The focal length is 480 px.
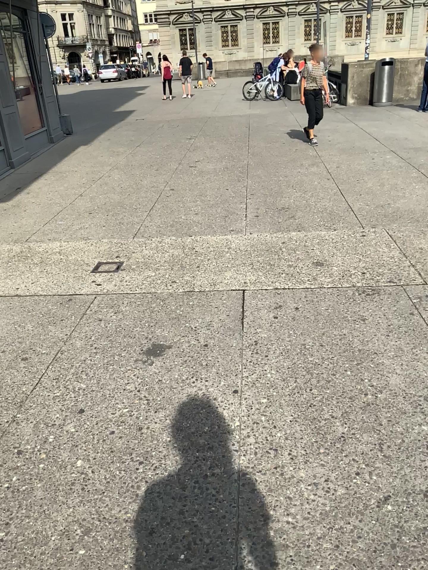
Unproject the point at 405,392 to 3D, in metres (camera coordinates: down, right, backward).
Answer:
(0.55, 0.94, -2.32)

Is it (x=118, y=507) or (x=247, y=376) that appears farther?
(x=247, y=376)

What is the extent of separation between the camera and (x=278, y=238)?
4430mm

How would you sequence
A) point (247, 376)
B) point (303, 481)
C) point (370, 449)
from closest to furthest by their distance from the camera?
point (303, 481)
point (370, 449)
point (247, 376)

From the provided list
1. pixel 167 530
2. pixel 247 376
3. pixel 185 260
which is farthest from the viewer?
pixel 185 260

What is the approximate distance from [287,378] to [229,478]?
2.39ft

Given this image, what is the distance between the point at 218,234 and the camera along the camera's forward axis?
466cm

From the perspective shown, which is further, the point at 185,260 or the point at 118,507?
the point at 185,260

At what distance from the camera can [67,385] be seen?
2.56 m

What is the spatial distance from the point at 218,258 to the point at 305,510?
2.62 meters

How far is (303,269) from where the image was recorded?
12.4 ft

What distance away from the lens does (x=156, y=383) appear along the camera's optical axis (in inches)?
99.9

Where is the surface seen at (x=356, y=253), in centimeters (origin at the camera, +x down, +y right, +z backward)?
(-21, 121, -399)

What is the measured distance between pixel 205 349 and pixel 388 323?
1145 mm

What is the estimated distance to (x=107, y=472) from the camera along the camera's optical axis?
198 cm

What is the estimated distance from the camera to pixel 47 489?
6.30 feet

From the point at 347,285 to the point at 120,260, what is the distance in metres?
1.99

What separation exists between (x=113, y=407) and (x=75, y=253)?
2447 mm

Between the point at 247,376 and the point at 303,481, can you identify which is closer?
the point at 303,481

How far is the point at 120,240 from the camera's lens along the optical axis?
473 cm

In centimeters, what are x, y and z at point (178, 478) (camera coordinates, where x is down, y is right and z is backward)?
(81, -14, -192)

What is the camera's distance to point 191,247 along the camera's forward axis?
14.5ft

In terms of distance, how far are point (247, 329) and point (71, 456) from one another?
4.32ft
